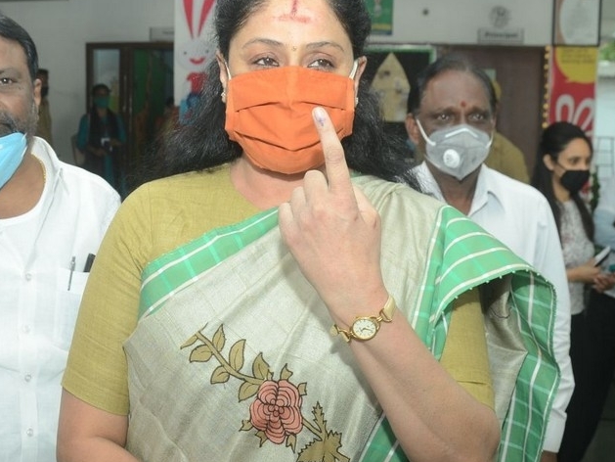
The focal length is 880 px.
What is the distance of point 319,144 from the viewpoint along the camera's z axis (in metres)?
1.16

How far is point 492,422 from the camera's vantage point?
1.03m

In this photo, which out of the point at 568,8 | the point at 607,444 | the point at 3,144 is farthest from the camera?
the point at 568,8

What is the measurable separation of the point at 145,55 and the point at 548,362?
346 inches

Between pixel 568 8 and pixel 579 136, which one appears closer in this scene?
pixel 579 136

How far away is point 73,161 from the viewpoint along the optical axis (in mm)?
9560

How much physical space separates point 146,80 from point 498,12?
3.69 metres

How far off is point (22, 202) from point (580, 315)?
2.70 meters

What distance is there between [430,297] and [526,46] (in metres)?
8.24

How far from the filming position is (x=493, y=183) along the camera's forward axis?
7.99ft

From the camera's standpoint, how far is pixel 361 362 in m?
0.97

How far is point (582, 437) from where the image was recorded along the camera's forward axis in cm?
394

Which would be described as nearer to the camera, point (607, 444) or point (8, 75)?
point (8, 75)

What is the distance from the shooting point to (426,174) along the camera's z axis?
7.76 ft

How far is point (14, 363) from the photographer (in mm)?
1590

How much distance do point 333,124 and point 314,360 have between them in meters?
0.32

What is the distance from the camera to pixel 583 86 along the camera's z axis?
28.9 feet

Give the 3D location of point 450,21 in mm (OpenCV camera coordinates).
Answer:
(1376, -2039, 8797)

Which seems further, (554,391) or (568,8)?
(568,8)

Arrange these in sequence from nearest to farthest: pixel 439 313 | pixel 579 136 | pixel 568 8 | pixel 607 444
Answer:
pixel 439 313, pixel 579 136, pixel 607 444, pixel 568 8

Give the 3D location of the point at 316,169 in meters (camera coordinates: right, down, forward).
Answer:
(0.01, -0.08, 1.17)

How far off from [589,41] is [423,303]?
8321mm

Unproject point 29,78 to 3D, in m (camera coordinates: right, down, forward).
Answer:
(-0.60, -0.33, 1.87)
